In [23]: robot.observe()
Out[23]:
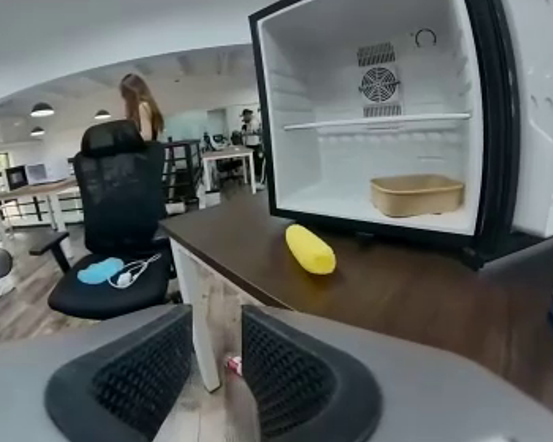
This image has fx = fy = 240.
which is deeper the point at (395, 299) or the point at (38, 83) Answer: point at (38, 83)
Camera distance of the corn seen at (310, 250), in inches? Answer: 14.7
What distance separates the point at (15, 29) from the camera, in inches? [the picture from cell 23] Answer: 51.0
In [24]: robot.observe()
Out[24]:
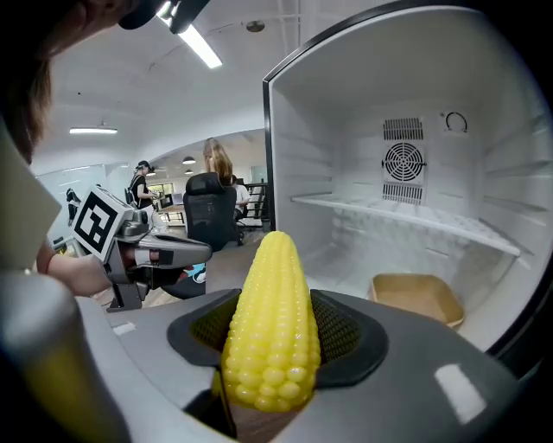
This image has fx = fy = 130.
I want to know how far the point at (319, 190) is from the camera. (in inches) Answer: 12.2
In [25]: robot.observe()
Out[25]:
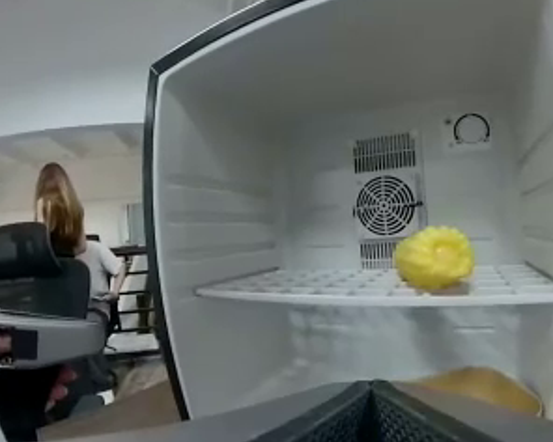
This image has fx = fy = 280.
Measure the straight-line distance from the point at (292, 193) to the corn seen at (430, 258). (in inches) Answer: 11.9
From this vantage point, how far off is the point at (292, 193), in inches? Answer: 17.9
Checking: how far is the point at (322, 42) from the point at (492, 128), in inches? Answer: 9.2
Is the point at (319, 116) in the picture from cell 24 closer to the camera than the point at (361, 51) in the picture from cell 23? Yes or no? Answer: Yes
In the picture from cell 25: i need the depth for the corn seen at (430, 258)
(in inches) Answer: 6.8
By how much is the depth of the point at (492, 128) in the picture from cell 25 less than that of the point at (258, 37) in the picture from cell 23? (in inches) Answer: 5.8
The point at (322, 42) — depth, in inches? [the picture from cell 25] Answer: 9.4
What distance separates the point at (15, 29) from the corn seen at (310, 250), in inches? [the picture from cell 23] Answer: 169.3
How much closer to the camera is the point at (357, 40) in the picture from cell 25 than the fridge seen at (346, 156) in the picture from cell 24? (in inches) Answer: 3.1
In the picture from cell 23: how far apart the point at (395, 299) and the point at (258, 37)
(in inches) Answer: 21.2
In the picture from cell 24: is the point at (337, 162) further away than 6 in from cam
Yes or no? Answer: Yes
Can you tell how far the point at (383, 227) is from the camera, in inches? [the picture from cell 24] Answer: 10.6
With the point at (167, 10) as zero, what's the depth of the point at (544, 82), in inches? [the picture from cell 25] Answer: -99.3
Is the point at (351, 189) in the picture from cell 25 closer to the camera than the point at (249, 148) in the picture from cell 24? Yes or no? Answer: Yes
